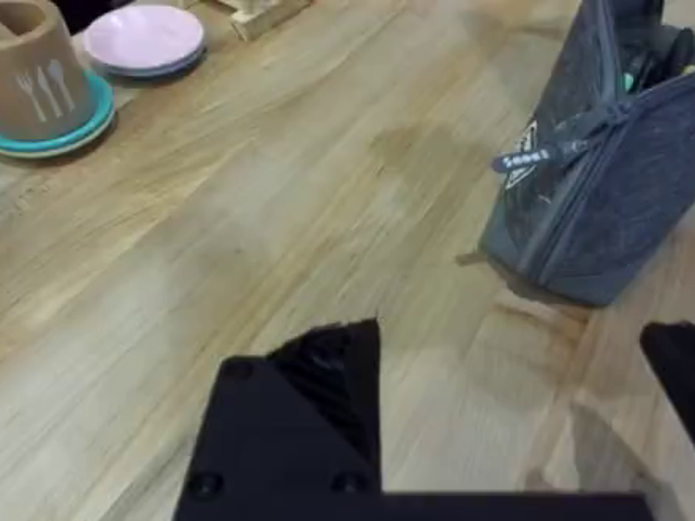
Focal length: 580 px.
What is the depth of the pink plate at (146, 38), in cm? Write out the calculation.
True span ≈ 7.9 cm
Edges: (84, 37), (203, 37)
Span in pixels = 203 - 84 = 119 px
Depth = focal length * true span / span in pixels = 580 * 7.9 / 119 = 38.5 cm
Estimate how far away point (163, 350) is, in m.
0.273
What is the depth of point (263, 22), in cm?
43.0
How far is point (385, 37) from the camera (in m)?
0.437
